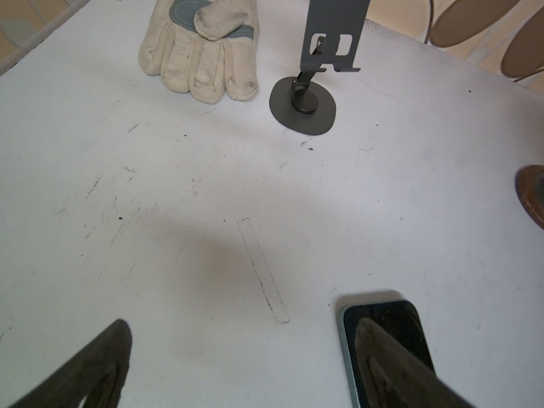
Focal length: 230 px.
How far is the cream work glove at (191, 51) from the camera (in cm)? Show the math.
Actual span ≈ 13.3 cm
Opposite edges: (139, 51), (255, 51)
Apparent span = 255 - 139 = 116 px
Depth = focal length × actual span / apparent span = 230 × 13.3 / 116 = 26.4 cm
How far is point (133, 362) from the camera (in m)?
0.16
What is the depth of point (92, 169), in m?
0.21
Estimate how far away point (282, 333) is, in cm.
18.3
